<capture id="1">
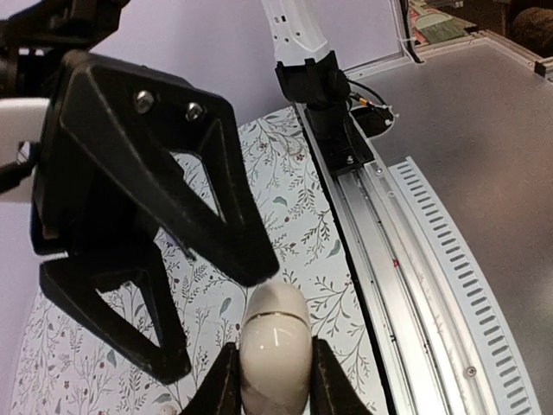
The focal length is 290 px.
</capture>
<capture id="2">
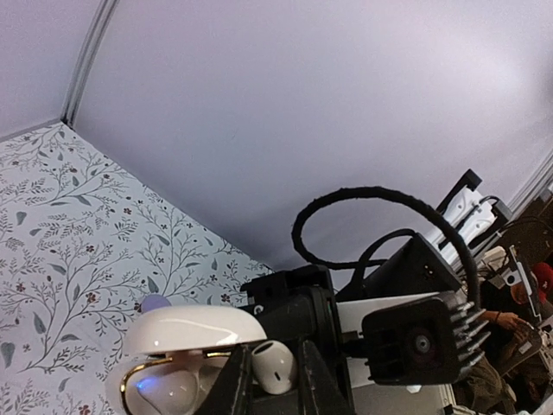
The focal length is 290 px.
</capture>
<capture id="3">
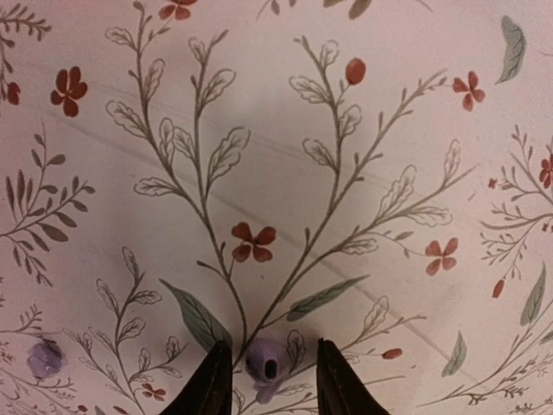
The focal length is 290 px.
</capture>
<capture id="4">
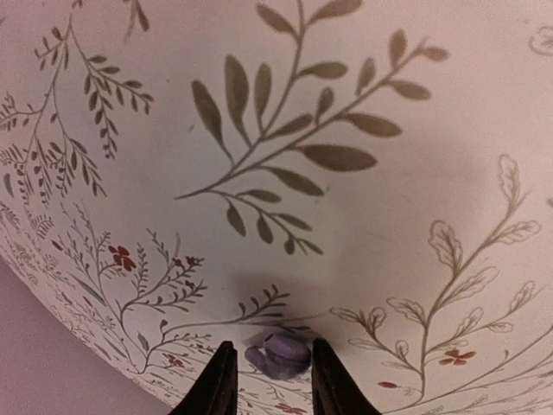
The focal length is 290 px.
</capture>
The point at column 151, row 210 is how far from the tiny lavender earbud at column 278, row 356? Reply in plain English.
My estimate is 63 millimeters.

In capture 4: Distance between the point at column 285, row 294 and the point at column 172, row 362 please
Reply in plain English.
approx 127 millimeters

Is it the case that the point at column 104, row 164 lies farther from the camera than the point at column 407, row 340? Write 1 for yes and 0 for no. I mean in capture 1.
0

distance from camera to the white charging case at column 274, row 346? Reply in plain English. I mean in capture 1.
About 71 millimeters.

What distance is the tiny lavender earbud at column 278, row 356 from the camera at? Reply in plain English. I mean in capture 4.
It's about 91 millimeters away.

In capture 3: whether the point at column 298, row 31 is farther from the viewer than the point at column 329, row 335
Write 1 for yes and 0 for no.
0

